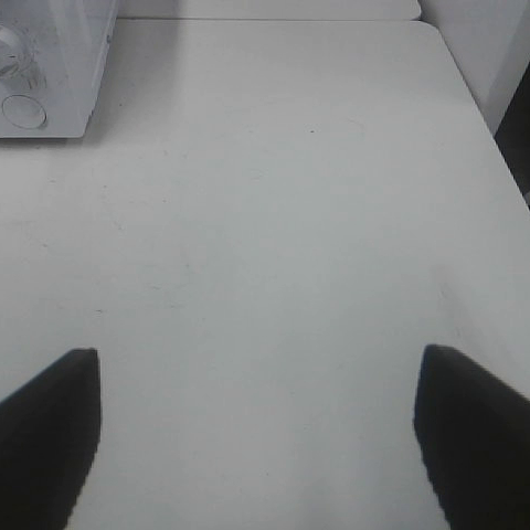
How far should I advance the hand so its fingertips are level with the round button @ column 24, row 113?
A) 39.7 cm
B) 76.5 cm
A
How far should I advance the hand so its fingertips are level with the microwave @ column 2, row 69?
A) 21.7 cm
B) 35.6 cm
B
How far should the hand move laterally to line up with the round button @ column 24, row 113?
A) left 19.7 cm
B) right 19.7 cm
A
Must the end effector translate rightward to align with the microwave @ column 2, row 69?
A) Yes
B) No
B
